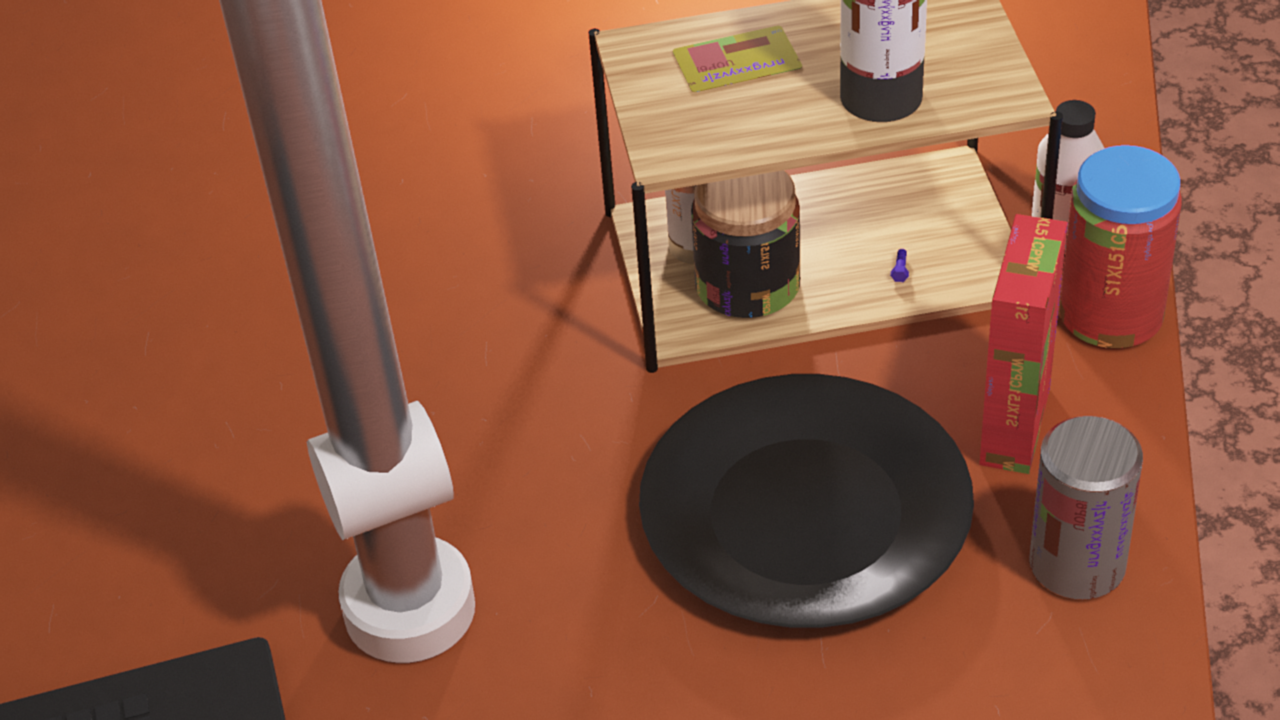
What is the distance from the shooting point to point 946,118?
1.618 m

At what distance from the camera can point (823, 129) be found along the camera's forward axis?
1617mm

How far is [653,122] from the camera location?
163.3 cm

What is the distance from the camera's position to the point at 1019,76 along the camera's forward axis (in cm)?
164.6

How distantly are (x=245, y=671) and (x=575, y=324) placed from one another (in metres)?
0.397

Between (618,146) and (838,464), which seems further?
(618,146)

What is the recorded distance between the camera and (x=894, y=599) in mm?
1529

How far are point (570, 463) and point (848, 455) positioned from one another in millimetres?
204

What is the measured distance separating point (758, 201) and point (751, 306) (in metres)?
0.088

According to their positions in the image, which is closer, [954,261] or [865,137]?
[865,137]

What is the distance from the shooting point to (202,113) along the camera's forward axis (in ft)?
6.451

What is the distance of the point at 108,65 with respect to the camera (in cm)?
202.1

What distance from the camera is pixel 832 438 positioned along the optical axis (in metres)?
1.653

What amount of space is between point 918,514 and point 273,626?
1.507 ft

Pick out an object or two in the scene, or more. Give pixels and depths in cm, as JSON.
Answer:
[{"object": "box", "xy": [1022, 342], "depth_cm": 153.2}, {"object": "card", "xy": [737, 58], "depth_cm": 167.8}]

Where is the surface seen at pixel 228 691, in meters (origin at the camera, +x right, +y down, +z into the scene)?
(-0.277, 0.223, 1.517)

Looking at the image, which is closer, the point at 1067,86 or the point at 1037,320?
the point at 1037,320

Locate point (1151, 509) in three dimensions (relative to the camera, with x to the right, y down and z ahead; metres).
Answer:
(0.362, 0.106, 1.596)
